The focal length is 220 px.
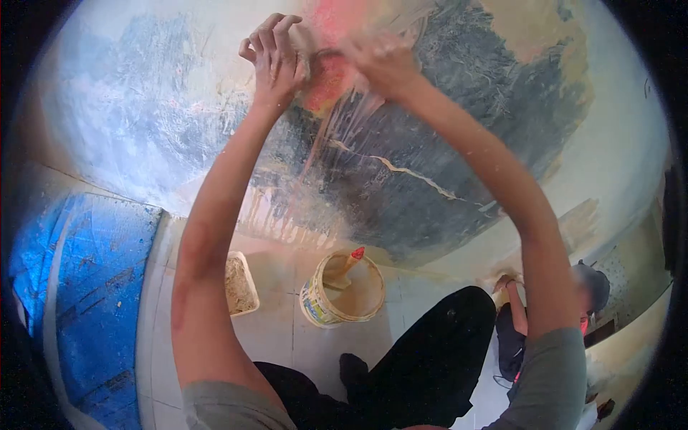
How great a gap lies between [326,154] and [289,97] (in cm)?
15.4

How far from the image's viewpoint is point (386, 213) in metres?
0.56

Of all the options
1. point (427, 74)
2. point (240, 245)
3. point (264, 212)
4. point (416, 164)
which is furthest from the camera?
point (240, 245)

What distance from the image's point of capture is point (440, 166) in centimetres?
43.3

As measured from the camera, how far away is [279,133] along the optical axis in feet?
1.20

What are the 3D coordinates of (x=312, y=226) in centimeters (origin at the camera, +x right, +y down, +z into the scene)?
(-8.0, 1.9, 60.9)

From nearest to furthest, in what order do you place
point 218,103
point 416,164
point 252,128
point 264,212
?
point 252,128, point 218,103, point 416,164, point 264,212

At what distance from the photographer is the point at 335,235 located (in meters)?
0.65

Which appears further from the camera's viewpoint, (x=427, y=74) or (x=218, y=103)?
(x=218, y=103)

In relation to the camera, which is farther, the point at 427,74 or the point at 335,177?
the point at 335,177

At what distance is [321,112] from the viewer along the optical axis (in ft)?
1.11

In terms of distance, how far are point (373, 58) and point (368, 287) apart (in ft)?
1.77

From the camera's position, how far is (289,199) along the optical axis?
515mm

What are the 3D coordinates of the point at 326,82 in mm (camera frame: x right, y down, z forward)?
(-23, -214, 296)

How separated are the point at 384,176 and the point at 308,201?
18.7cm

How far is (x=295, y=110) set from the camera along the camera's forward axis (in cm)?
33.5

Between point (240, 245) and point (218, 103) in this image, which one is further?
point (240, 245)

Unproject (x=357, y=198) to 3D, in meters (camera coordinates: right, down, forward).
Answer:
(0.037, -0.050, 0.515)

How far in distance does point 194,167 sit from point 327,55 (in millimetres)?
372

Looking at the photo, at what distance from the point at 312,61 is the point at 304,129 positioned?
0.422 ft

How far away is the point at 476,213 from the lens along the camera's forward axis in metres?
0.55

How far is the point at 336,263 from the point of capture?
598 millimetres

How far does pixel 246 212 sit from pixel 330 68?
0.42 m
